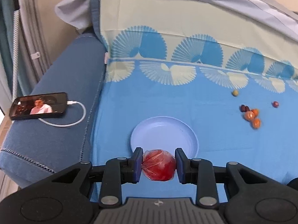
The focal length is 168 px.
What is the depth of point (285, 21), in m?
0.682
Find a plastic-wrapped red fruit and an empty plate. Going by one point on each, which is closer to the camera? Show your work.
Plastic-wrapped red fruit: at (159, 168), depth ~ 13.0 cm
Empty plate: at (165, 134), depth ~ 53.7 cm
Compare the depths: 13.0 < 53.7
Answer: plastic-wrapped red fruit
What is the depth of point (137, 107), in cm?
62.5
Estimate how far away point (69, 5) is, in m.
0.557
